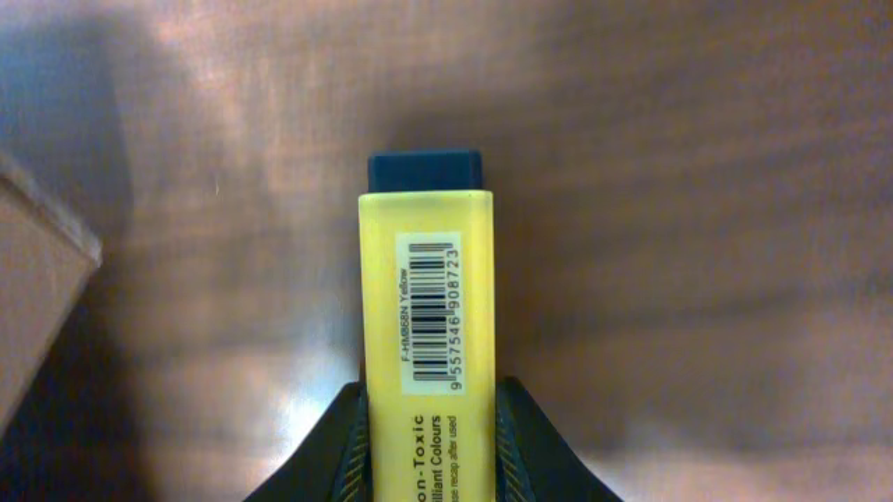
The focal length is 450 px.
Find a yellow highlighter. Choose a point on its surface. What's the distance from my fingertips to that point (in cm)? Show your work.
Where the fingertips would meet: pixel (441, 415), depth ~ 9.5 cm
Yellow highlighter: pixel (426, 207), depth ~ 7.3 cm
Ahead = object depth - fingertip depth = 7.3 - 9.5 = -2.2 cm
Right of the fingertips ~ -0.2 cm
Down from the fingertips ~ -4.2 cm
Total distance = sqrt(ahead**2 + right**2 + down**2) = sqrt((-2.2)**2 + (-0.2)**2 + (-4.2)**2) = 4.7 cm
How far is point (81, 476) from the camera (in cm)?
11.2
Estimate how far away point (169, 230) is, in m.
0.104
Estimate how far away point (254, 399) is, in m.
0.105
